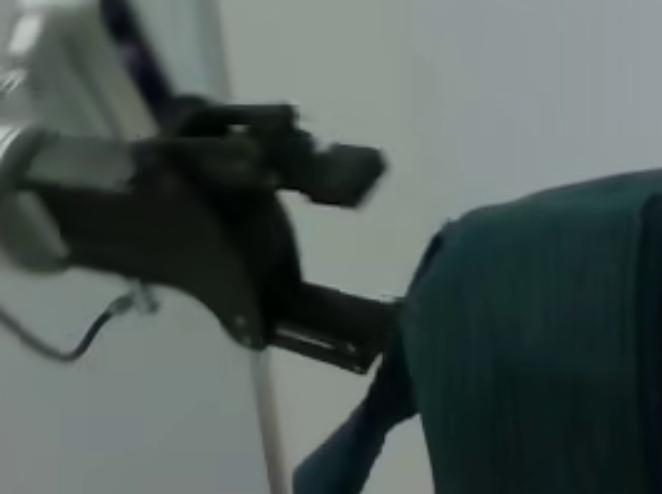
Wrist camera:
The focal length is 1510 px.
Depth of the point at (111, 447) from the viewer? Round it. Approx. 153 cm
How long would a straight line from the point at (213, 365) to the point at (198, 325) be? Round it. Approx. 4 cm
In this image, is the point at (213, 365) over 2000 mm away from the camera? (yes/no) No
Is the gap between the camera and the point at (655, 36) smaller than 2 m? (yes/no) Yes
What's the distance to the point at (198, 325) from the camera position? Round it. Approx. 155 cm
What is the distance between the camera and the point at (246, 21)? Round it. Approx. 143 cm
